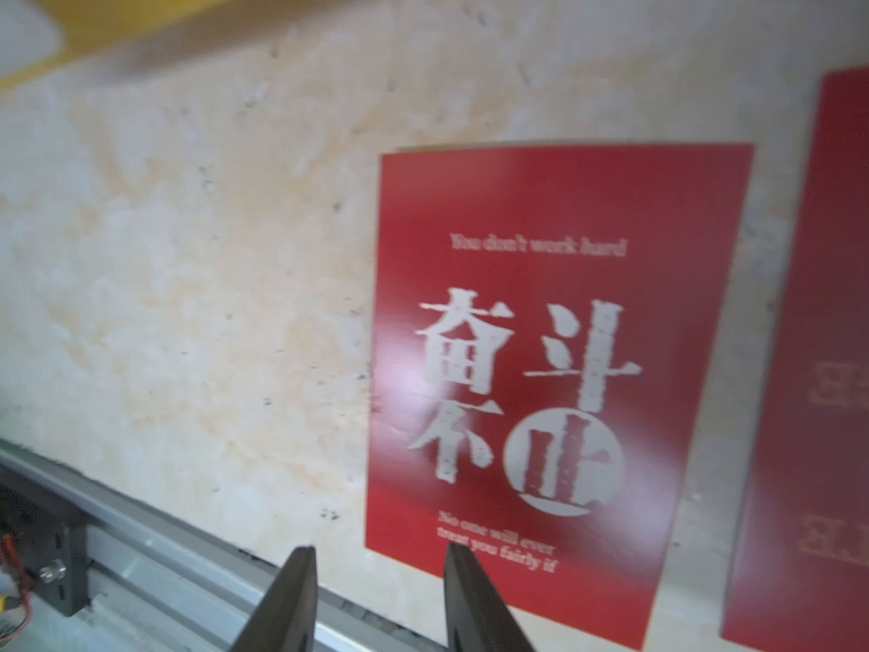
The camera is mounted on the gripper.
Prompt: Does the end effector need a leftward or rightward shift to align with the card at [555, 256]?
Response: Right

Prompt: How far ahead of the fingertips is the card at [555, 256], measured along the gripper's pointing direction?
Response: 4.3 cm

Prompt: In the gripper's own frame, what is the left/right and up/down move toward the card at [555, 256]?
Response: Right by 4.9 cm, then up by 6.1 cm

